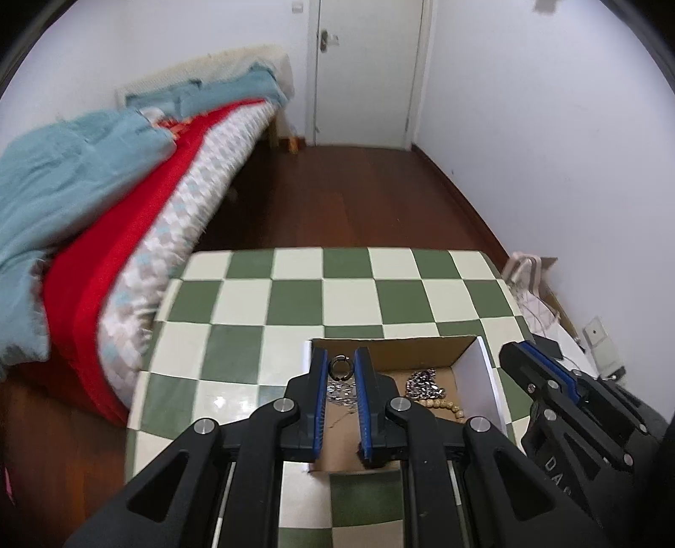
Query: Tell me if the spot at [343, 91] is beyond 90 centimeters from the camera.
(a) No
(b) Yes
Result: (b) Yes
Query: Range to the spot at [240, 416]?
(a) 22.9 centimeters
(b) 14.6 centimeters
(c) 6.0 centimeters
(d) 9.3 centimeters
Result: (a) 22.9 centimeters
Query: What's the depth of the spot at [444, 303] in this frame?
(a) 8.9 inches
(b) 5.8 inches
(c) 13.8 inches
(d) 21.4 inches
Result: (c) 13.8 inches
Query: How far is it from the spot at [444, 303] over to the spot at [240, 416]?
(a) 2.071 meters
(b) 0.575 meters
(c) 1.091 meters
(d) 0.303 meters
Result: (d) 0.303 meters
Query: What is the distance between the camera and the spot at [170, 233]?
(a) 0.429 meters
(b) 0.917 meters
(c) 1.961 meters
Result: (a) 0.429 meters
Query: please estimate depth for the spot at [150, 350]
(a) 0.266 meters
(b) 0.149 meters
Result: (a) 0.266 meters
